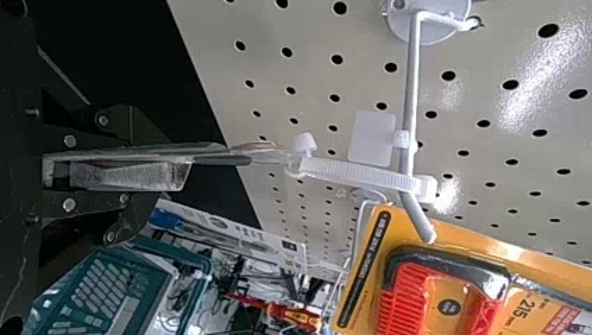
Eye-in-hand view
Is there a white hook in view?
yes

